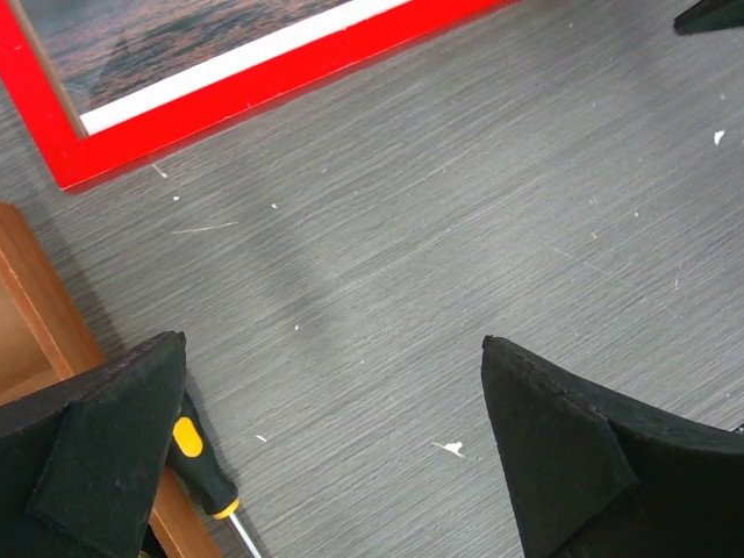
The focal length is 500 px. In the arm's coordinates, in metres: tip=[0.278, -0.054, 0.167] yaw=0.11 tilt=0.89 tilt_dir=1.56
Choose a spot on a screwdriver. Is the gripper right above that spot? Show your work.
Screwdriver: at (191, 459)
Going straight down, the gripper lands at: (298, 313)
Error right in the picture ≈ -0.060 m
Error up in the picture ≈ -0.078 m
Picture right, in the arm's axes = (cos(yaw), sin(yaw)) = (cos(0.11), sin(0.11)) = (0.994, 0.110)
Picture up, in the arm's axes = (-sin(yaw), cos(yaw)) = (-0.110, 0.994)
Move = error right × picture right + error up × picture up = -0.060 × (0.994, 0.110) + (-0.078) × (-0.110, 0.994) = (-0.051, -0.084) m
New position = tip + move = (0.278, -0.054) + (-0.051, -0.084) = (0.227, -0.138) m
Length of the move = √((-0.051)² + (-0.084)²) = 0.098 m
Lined up (within 0.02 m)? 0.098 ≥ 0.02, so no
